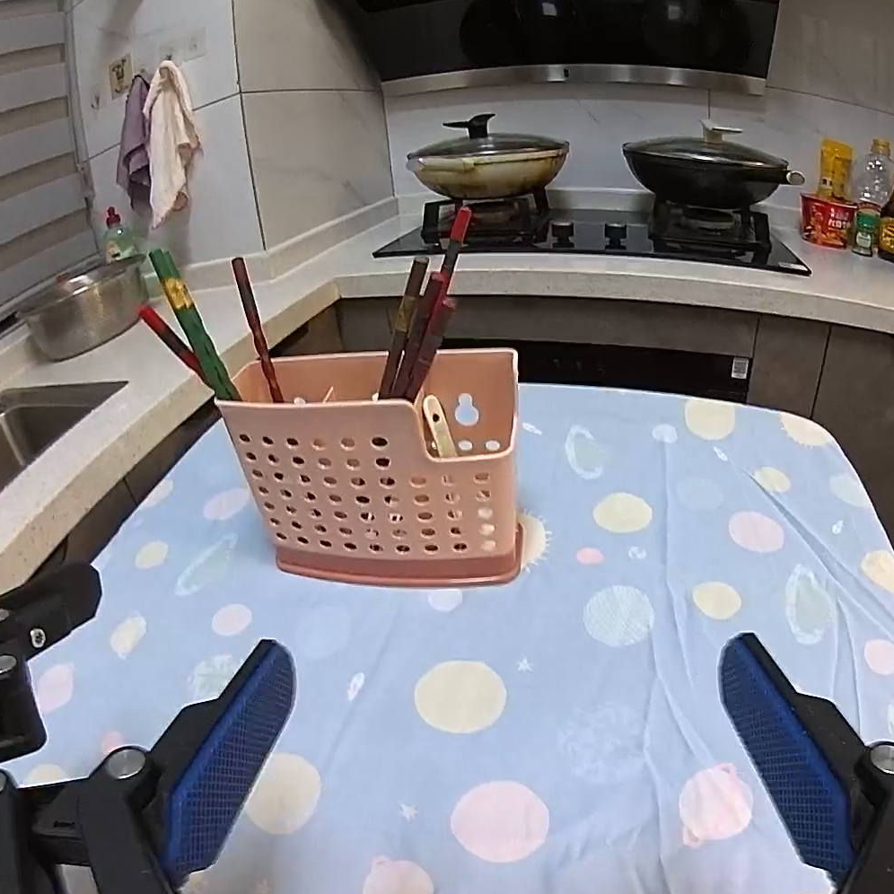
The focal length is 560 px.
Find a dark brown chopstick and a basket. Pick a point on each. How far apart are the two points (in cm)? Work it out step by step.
Dark brown chopstick: pixel (238, 265), depth ≈ 32.4 cm
Basket: pixel (353, 495), depth ≈ 33.5 cm
Difference in the image plane ≈ 18.0 cm
Depth difference = 33.5 - 32.4 = 1.1 cm
Straight-line distance = √(difference in the image plane² + depth difference²) = √(18.0² + 1.1²) = 18.0 cm
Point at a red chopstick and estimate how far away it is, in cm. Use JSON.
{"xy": [148, 313], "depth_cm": 26.0}
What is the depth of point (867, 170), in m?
0.920
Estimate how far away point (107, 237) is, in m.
0.807
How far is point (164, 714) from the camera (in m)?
0.288
